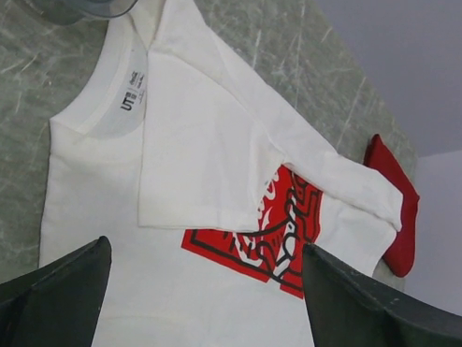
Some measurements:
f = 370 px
Looking at this image, is the gripper to the left of the white t-shirt located at column 203, row 307? Format: JSON Answer: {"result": false}
Is the graphic to the left of the fingers? Format: JSON Answer: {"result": false}
I need the image direction: is the graphic up or down from the white t-shirt located at column 203, row 307 in this shot? Format: JSON Answer: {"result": "up"}
Will moving the gripper forward by 18 centimetres overshoot the white t-shirt located at column 203, row 307 at the fingertips? Format: JSON Answer: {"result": true}
